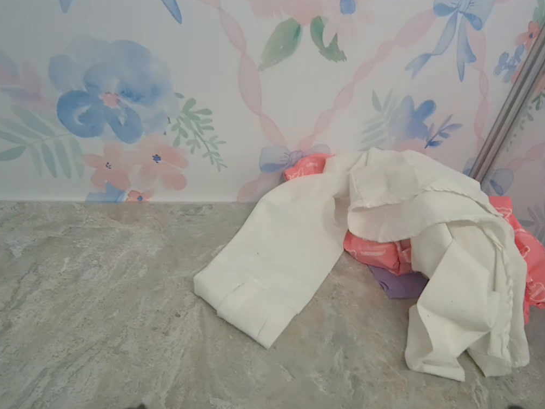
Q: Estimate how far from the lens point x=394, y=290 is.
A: About 53.6 cm.
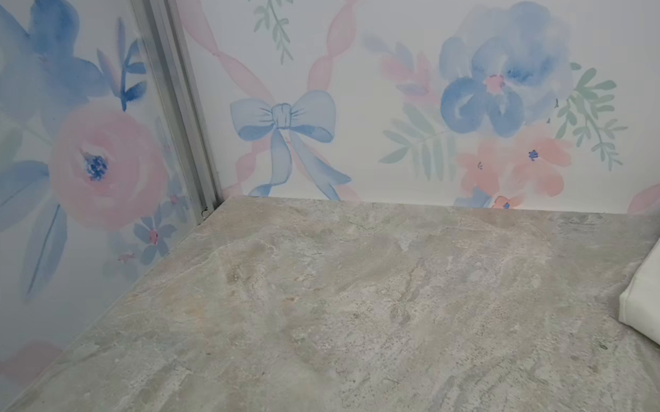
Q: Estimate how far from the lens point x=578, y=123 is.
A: About 41.0 cm.
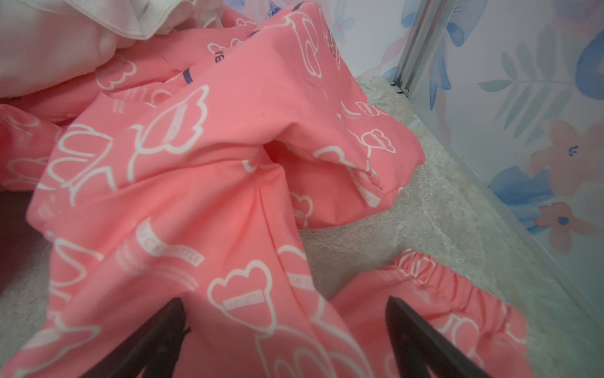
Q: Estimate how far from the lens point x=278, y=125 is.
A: About 7.5 cm.
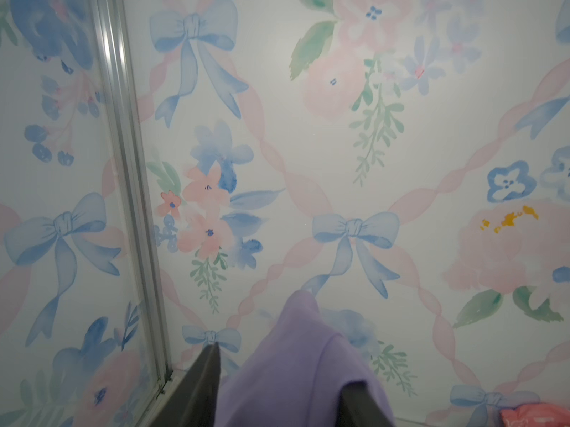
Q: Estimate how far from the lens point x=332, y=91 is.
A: About 37.0 cm.
